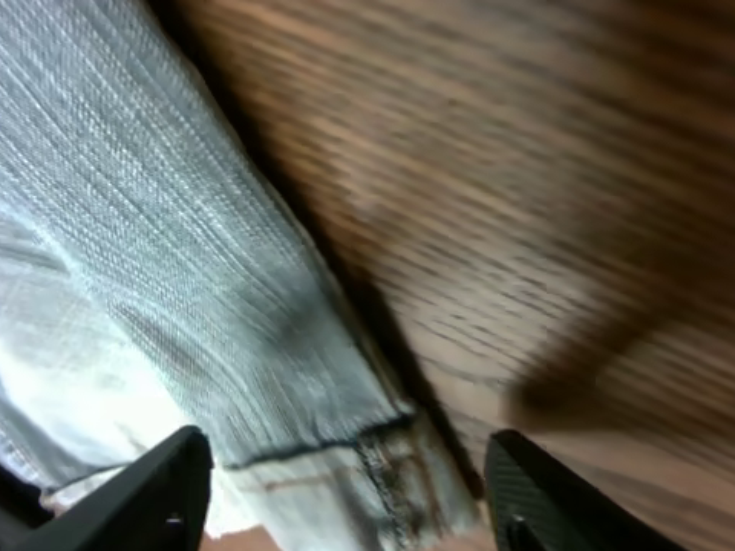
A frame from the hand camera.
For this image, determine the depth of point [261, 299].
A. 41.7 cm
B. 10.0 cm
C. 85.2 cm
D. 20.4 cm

B

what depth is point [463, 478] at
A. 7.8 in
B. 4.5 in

B

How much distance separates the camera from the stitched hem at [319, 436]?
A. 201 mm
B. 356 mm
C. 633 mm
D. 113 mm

D

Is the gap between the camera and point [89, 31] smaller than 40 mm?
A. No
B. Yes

A

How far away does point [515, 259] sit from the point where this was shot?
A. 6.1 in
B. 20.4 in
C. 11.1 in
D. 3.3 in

D

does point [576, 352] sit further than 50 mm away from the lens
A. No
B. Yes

B

